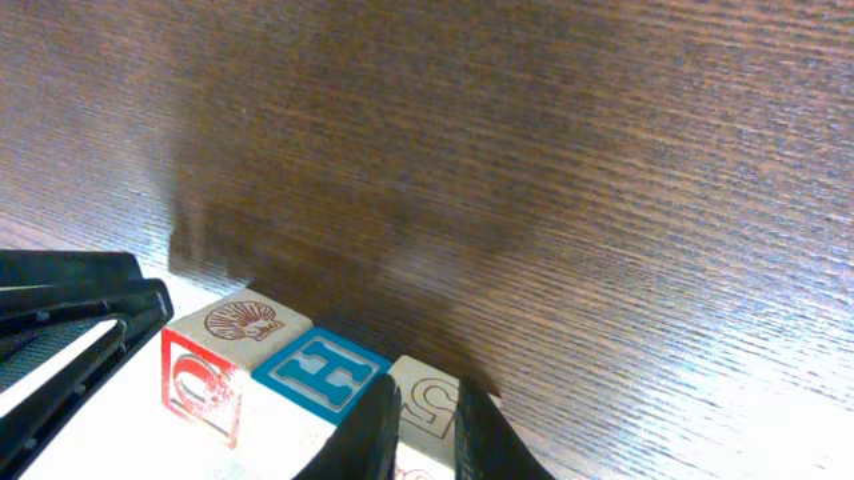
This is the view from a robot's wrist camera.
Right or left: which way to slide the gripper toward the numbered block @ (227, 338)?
left
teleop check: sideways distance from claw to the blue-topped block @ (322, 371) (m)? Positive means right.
-0.028
